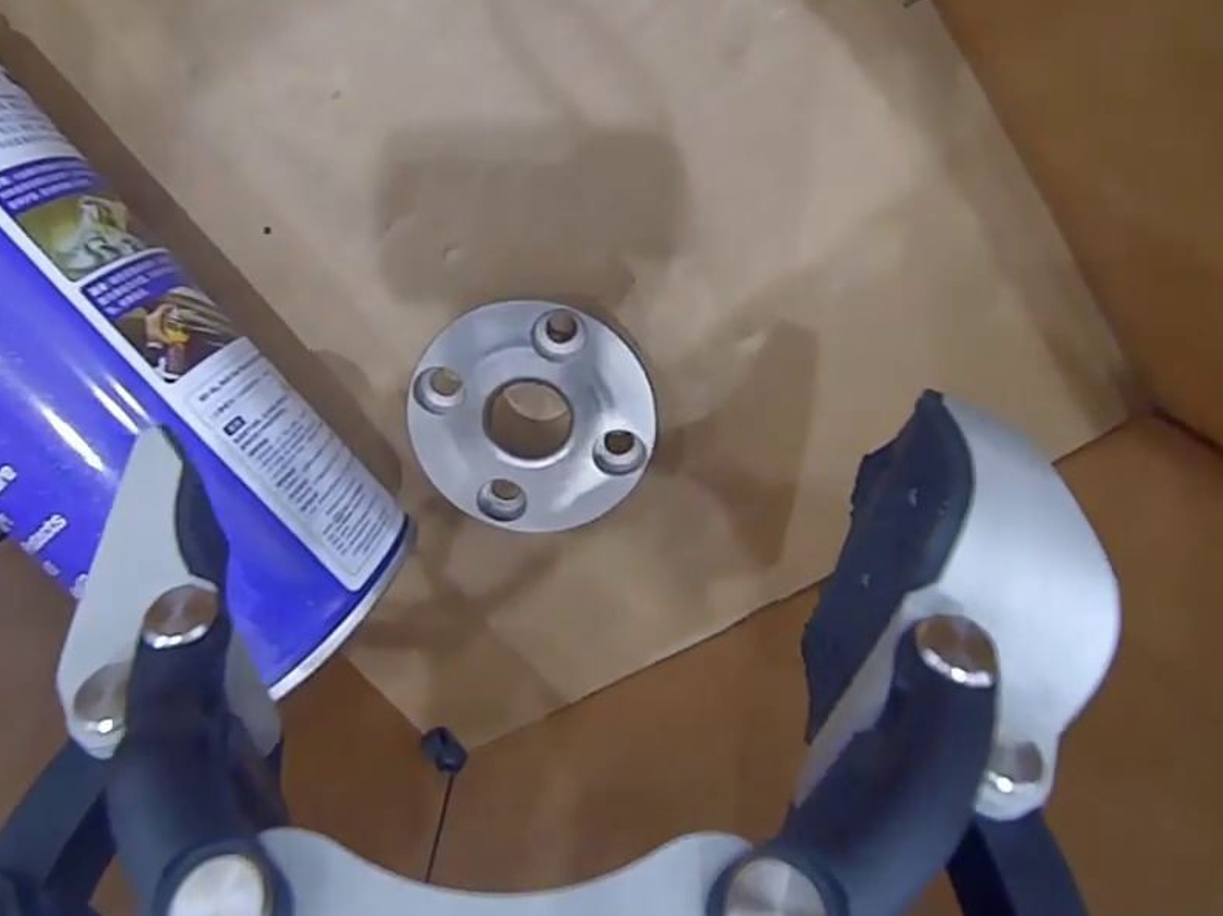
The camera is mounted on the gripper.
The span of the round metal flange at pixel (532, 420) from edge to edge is 5.6 cm.
